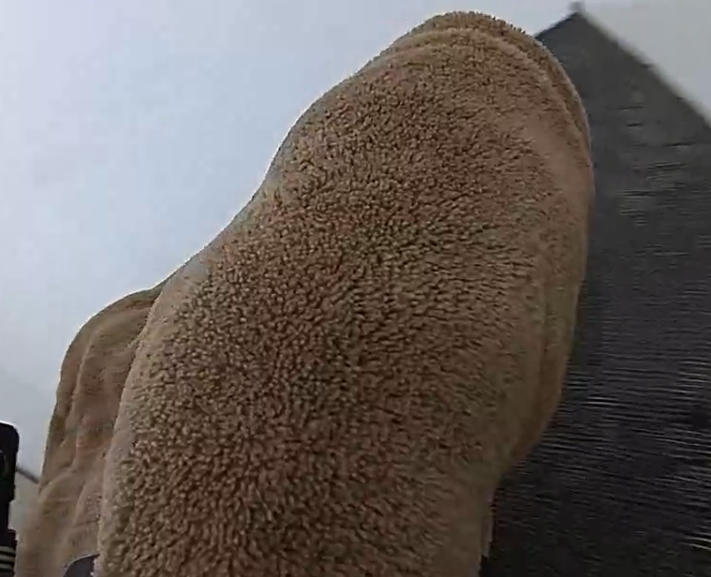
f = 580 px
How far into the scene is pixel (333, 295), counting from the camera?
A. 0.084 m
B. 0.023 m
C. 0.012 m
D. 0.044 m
A
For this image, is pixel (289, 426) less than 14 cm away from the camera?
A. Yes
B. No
A
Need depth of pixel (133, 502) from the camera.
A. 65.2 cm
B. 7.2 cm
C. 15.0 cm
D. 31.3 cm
B
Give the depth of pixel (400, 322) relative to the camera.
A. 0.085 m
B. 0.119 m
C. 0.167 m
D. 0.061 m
A
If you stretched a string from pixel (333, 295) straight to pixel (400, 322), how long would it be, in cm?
1.1 cm
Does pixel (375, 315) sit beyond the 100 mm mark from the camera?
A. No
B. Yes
A
